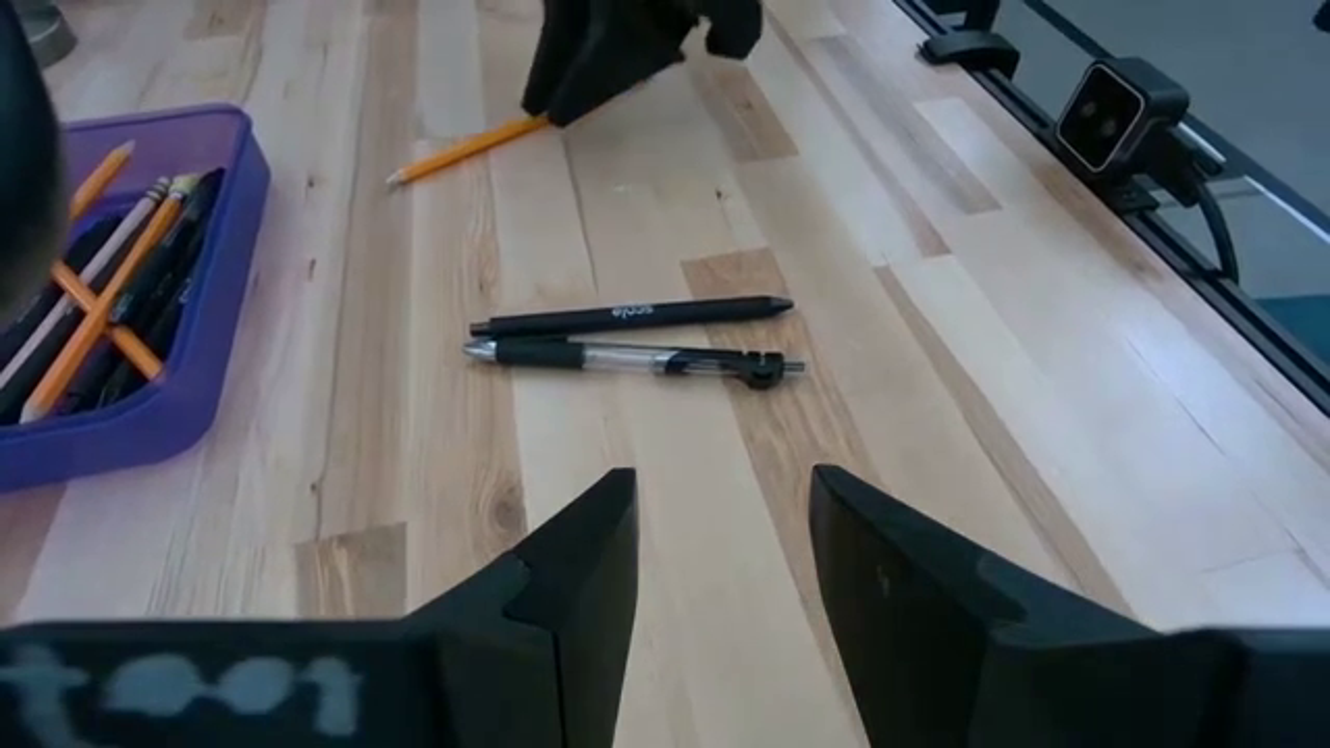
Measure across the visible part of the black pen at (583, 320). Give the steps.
True size ≈ 14.6 cm
Edges: (470, 330), (793, 304)
Size in the image = √((793 - 470)² + (330 - 304)²) = 324 px
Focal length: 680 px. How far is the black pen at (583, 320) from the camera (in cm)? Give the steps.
Depth = focal length · true size / size in the image = 680 · 14.6 / 324 = 30.6 cm
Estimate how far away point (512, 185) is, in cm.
37.7
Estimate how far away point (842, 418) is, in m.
0.275
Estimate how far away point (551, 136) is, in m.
0.409
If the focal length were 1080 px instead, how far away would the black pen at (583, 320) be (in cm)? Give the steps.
Depth = focal length · true size / size in the image = 1080 · 14.6 / 324 = 48.7 cm
